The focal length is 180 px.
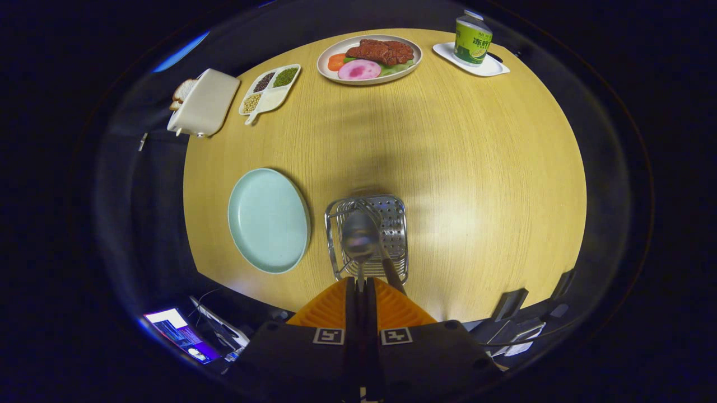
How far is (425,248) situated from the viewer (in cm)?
24.9

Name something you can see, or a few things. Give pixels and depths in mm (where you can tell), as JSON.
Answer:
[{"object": "lit screen", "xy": [182, 334]}, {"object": "sectioned bean tray", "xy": [270, 88], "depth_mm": 282}, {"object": "carton", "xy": [472, 39]}, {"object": "toaster", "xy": [203, 103]}]

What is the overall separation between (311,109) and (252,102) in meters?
0.183

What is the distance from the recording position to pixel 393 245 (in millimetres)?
241

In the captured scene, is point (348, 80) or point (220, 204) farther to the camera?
point (220, 204)

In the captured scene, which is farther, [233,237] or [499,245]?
[233,237]

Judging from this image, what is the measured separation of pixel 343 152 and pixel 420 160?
116mm

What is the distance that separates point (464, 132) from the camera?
0.218 meters

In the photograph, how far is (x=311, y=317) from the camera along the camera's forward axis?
7.9 centimetres

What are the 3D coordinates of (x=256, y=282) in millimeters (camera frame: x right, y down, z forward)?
(-249, 197, 344)

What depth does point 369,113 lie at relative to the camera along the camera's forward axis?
25.0cm

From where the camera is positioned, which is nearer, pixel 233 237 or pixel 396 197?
pixel 396 197

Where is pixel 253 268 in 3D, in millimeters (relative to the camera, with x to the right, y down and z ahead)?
(-246, 155, 340)

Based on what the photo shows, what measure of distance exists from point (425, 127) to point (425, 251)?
0.208m

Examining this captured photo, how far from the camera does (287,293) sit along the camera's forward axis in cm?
32.3

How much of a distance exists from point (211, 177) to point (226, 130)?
147 mm

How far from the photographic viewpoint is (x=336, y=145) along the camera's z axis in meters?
0.267

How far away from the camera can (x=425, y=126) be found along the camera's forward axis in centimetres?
23.3
